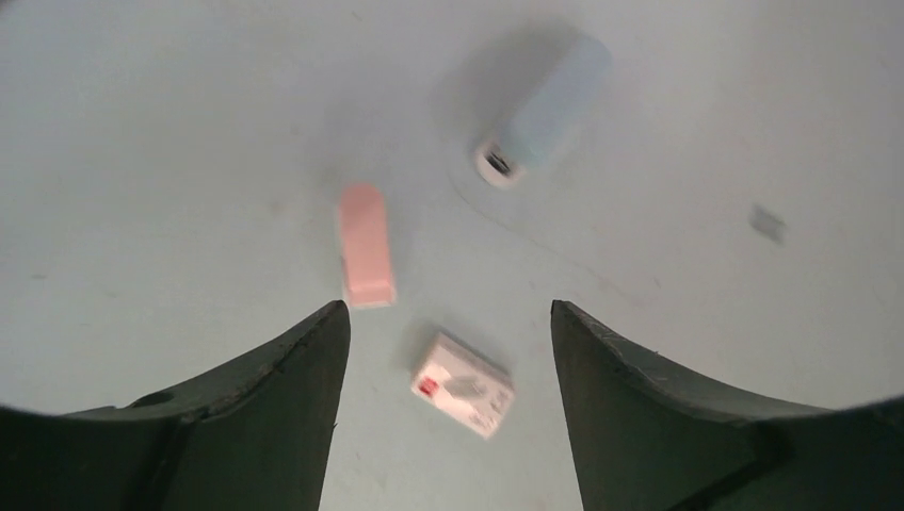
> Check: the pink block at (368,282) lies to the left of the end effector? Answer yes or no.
Yes
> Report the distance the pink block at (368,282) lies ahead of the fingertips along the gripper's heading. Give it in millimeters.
57 millimeters
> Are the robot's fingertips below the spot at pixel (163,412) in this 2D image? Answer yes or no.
No
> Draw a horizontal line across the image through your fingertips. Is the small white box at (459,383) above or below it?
Below
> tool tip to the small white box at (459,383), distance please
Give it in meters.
0.114 meters
